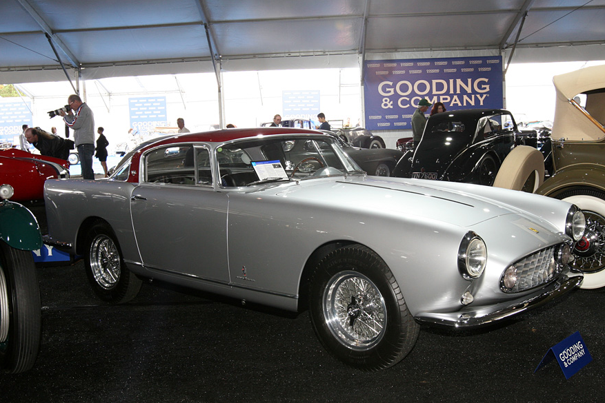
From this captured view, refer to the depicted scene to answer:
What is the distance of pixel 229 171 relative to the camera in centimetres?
340

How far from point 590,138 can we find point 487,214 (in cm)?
217

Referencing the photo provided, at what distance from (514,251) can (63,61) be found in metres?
16.5

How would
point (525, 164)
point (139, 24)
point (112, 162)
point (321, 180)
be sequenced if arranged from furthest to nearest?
point (112, 162) → point (139, 24) → point (525, 164) → point (321, 180)

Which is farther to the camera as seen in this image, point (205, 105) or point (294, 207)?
point (205, 105)

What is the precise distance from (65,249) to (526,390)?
12.2 ft

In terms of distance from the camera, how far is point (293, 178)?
3555 mm

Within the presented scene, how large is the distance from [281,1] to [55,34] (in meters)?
6.59

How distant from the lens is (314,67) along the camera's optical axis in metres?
16.1

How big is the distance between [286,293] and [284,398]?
2.06ft

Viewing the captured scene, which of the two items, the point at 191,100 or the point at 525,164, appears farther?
the point at 191,100

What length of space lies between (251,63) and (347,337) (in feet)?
47.2

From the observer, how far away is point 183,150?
3845 mm

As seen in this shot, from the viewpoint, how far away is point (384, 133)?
16.0 metres

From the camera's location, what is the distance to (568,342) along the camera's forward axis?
2.59 m

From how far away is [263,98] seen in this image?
21.0 metres

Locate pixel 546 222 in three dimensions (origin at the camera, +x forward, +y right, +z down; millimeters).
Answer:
(3005, 1464, 128)

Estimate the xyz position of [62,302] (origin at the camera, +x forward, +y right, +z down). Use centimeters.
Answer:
(424, -197, 83)

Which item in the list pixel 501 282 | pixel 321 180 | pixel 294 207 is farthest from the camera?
pixel 321 180

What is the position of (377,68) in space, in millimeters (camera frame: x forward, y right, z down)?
(15685, 2324, -4150)

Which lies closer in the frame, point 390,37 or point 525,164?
point 525,164

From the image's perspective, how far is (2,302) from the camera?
267cm

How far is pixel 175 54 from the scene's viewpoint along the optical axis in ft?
52.2
